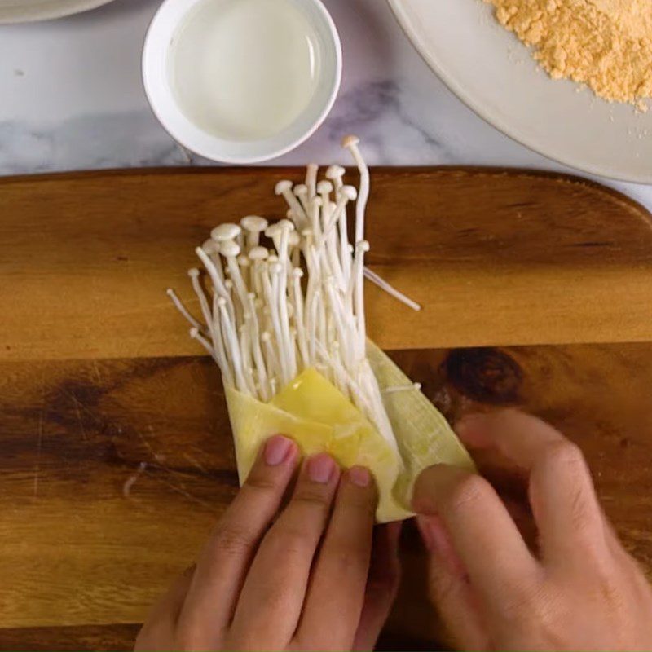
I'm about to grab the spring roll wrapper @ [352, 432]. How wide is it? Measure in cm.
Approximately 7.8 cm
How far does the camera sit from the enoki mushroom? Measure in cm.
Approximately 39.8 cm
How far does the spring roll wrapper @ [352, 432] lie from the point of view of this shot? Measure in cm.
Approximately 39.2 cm
